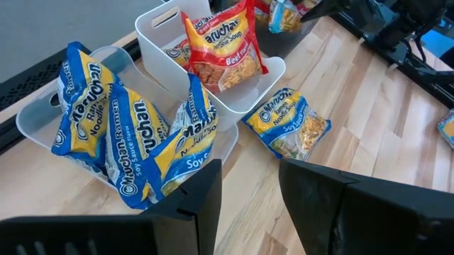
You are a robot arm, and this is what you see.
Lining the jaws up with the white bin @ <163, 21> requires a translation of 11 cm to the left and 9 cm up.
To be level with the white bin @ <163, 21>, the gripper must still advance 28 cm.
